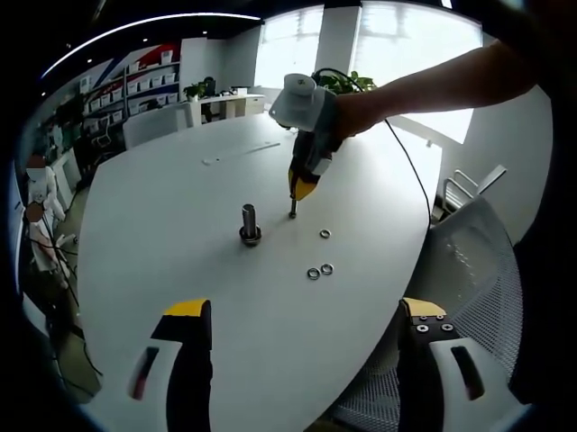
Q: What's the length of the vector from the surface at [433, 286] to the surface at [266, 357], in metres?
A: 0.296m
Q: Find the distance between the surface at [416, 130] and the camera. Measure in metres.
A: 1.999m
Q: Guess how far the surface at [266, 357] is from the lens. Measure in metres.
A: 0.176m
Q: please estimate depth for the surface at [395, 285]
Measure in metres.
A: 0.269m
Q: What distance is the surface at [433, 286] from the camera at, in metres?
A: 0.267m
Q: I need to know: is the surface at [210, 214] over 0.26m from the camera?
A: Yes
